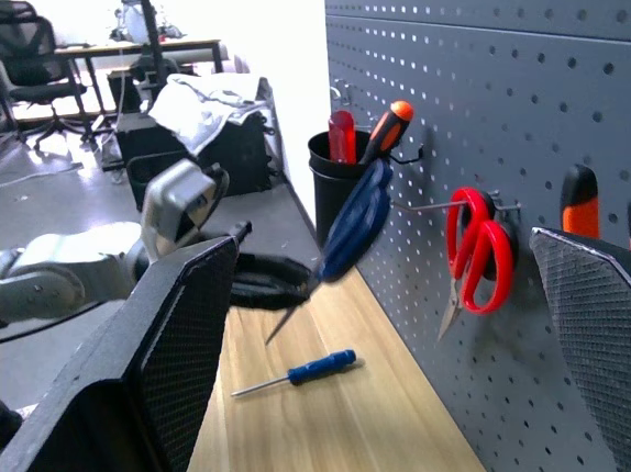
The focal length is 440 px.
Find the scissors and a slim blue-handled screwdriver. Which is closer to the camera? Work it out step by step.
Scissors: at (355, 229), depth ≈ 35.9 cm
Slim blue-handled screwdriver: at (333, 362), depth ≈ 52.6 cm
Compare the depths: 35.9 < 52.6
Closer to the camera: scissors
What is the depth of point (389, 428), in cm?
45.4
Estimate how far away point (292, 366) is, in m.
0.540
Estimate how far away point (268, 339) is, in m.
0.579
